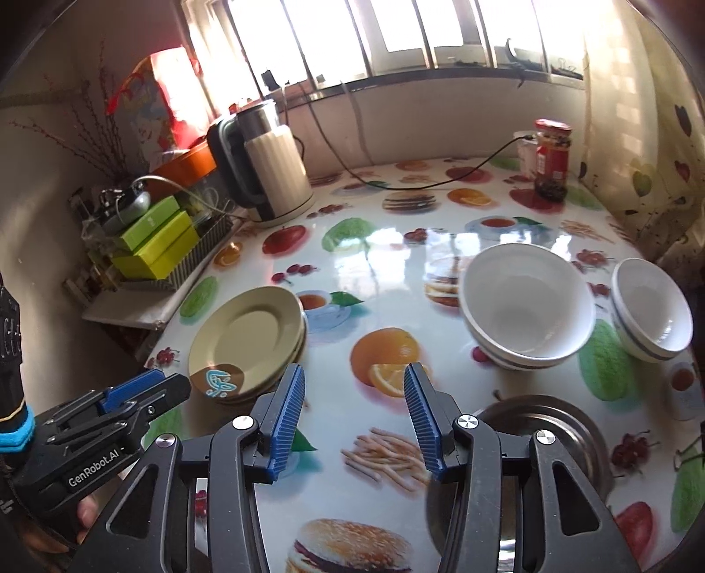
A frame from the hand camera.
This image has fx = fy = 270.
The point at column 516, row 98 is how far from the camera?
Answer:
About 39.4 centimetres.
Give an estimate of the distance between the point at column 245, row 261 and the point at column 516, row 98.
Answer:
Close to 67.0 centimetres.
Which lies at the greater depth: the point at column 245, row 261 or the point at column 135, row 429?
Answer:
The point at column 245, row 261, it's more distant.
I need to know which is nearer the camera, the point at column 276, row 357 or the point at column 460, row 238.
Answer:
That's the point at column 276, row 357.
